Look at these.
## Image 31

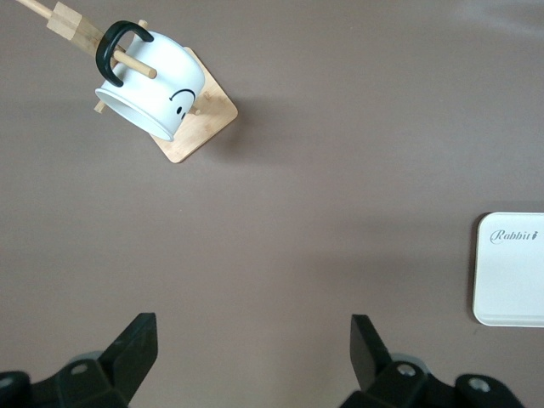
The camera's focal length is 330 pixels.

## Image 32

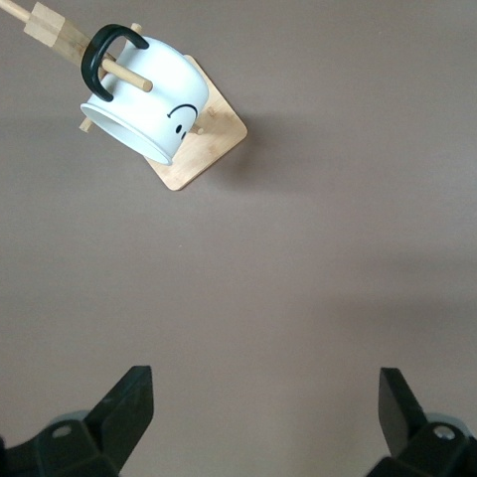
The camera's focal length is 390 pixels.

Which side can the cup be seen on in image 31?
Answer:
Left
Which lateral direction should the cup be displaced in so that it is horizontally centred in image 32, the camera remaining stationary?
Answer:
Right
